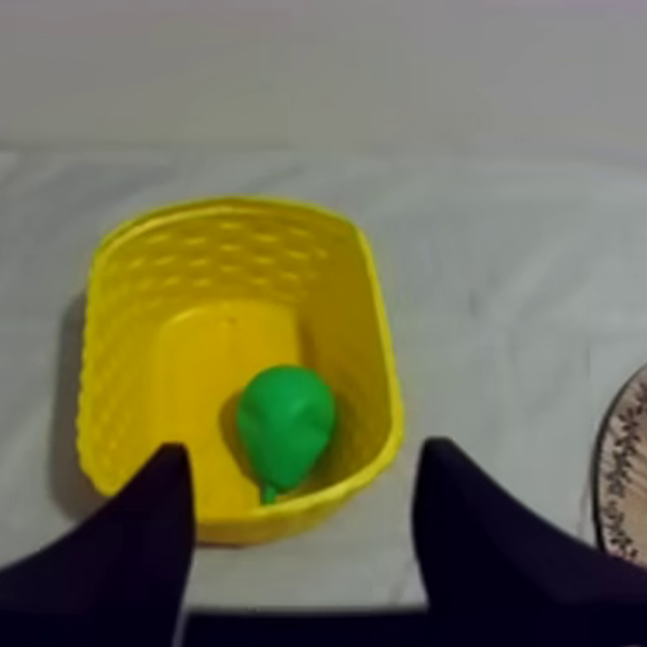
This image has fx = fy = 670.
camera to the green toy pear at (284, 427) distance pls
That's 18 inches.

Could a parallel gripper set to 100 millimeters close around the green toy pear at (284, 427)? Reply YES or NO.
YES.

